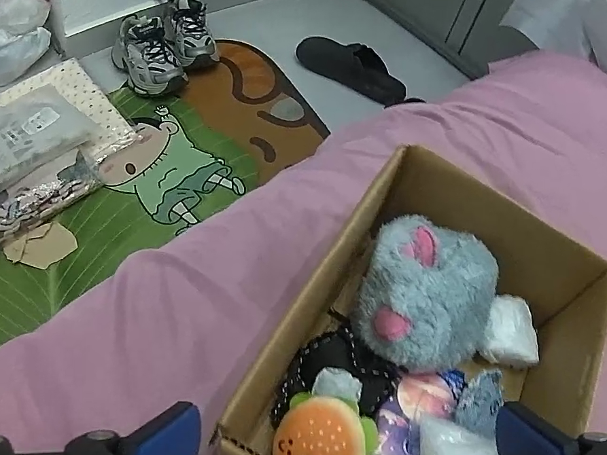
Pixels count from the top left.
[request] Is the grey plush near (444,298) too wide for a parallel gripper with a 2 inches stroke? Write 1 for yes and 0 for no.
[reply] 1
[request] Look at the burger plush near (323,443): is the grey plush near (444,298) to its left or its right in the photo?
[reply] right
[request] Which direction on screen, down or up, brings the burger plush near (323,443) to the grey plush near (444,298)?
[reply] up
